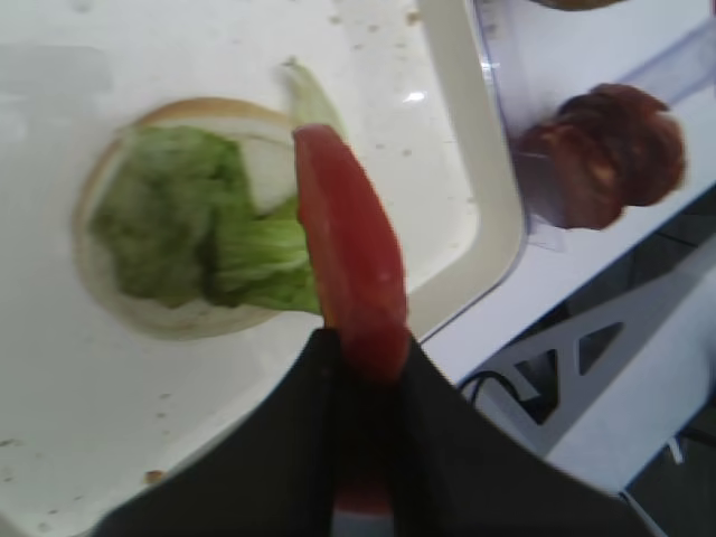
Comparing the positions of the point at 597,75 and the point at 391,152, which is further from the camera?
the point at 597,75

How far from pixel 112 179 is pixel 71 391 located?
0.285 ft

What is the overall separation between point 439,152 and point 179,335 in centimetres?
13.8

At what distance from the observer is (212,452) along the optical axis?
7.2cm

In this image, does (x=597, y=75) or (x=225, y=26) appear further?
(x=597, y=75)

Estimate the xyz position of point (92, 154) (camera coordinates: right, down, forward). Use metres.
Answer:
(-0.092, -0.030, 0.189)

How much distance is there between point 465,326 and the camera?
0.974 feet

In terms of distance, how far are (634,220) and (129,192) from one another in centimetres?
29.0

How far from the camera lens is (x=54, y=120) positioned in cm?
18.2

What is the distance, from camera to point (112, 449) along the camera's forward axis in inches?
8.68

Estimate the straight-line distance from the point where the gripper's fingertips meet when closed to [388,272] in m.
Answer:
0.03

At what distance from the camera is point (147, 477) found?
231 mm

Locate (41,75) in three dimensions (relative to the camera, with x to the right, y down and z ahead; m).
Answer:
(-0.102, -0.054, 0.177)

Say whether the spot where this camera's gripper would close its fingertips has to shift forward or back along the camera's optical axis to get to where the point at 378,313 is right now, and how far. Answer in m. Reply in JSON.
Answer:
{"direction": "back", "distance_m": 0.024}

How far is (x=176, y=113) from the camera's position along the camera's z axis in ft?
0.60

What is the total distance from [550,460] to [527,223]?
0.29m

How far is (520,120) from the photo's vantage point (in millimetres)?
273

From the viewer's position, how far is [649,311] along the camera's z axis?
38.2 cm

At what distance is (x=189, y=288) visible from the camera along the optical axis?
19.2cm

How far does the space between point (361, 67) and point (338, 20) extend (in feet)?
0.07

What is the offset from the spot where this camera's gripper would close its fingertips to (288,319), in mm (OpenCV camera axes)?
(-32, 6, 120)

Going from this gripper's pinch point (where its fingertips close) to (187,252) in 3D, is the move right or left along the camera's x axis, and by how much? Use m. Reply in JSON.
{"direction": "left", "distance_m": 0.058}

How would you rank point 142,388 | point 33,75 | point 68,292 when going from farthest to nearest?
point 142,388 → point 68,292 → point 33,75

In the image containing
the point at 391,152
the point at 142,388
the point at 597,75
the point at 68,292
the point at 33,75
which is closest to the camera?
the point at 33,75

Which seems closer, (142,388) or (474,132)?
(142,388)

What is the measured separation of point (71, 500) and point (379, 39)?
0.22m

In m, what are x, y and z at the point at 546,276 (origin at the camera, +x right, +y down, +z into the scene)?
(0.107, 0.019, 0.314)
